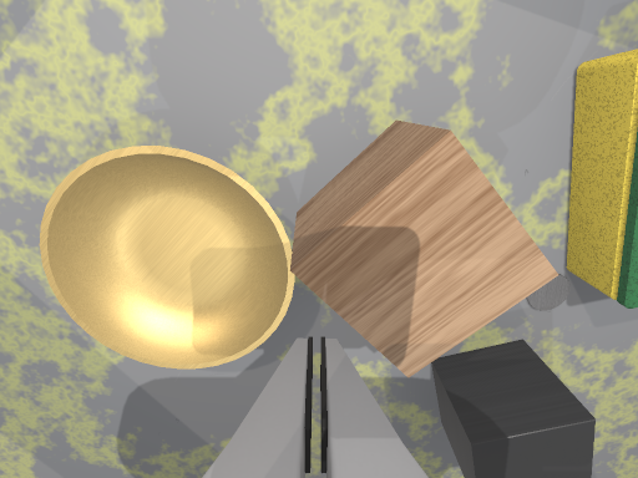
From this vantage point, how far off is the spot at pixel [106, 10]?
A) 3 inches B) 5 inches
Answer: B) 5 inches
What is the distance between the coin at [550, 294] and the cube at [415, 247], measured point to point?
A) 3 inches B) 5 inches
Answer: B) 5 inches
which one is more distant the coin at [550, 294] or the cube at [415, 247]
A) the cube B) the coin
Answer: B) the coin
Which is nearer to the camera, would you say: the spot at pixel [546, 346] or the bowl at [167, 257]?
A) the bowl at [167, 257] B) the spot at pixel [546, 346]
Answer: A) the bowl at [167, 257]
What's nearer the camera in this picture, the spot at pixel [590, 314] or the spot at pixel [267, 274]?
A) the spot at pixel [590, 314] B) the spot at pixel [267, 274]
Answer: B) the spot at pixel [267, 274]
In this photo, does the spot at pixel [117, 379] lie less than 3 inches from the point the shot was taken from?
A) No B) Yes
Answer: A) No
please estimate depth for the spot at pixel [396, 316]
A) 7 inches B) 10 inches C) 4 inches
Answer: C) 4 inches
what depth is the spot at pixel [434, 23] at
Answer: 5 inches
